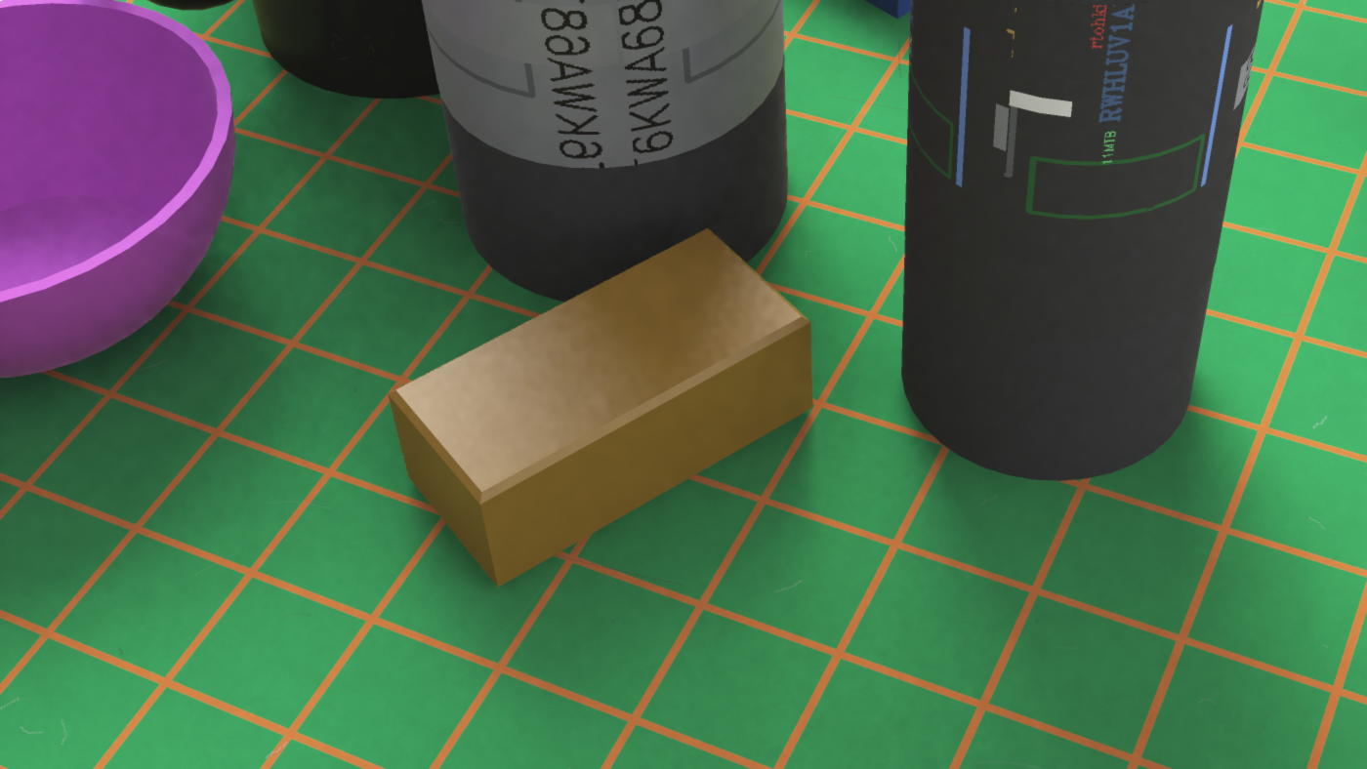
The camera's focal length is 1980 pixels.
Out of the block at [603, 403] and pixel [25, 201], the one further from the camera is pixel [25, 201].
The image puts pixel [921, 292] at a depth of 38.2 cm.
Measured in 3D, the distance from the block at [603, 403] to pixel [25, 201] is 17.1 cm.
